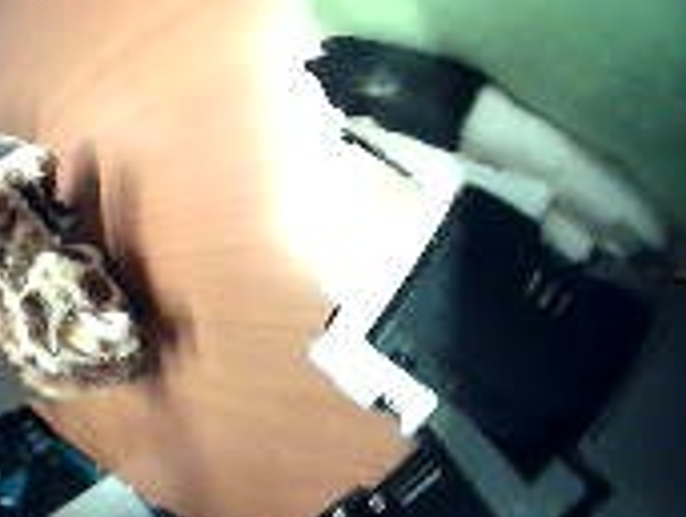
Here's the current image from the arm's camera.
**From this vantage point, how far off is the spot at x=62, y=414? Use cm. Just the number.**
24.6

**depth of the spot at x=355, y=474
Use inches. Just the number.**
5.7

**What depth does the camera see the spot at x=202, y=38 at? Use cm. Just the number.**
12.0

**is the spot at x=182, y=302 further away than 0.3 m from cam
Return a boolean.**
False

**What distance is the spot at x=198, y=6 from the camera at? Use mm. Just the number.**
116

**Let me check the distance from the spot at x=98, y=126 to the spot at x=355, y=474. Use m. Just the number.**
0.267

